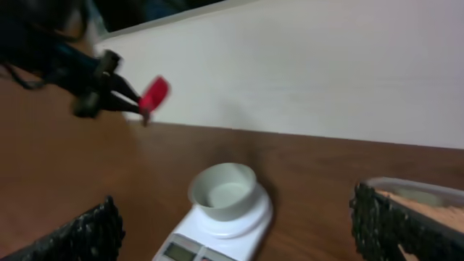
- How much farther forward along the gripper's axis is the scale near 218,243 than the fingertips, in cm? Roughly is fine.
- Around 20 centimeters forward.
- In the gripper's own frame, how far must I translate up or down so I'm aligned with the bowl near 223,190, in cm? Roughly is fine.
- It's 24 centimeters down.
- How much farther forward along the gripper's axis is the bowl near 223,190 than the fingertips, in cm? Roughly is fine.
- Around 31 centimeters forward.
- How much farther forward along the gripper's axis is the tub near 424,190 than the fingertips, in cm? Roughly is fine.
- Around 20 centimeters forward.
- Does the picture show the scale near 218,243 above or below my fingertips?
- In the picture, the scale near 218,243 is below the fingertips.
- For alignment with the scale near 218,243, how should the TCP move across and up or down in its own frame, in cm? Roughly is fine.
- You'd move 2 centimeters left and 26 centimeters down.
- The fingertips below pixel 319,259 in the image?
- No.
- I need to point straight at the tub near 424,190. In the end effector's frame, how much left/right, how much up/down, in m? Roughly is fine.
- Move the gripper 0.28 meters right and 0.15 meters down.
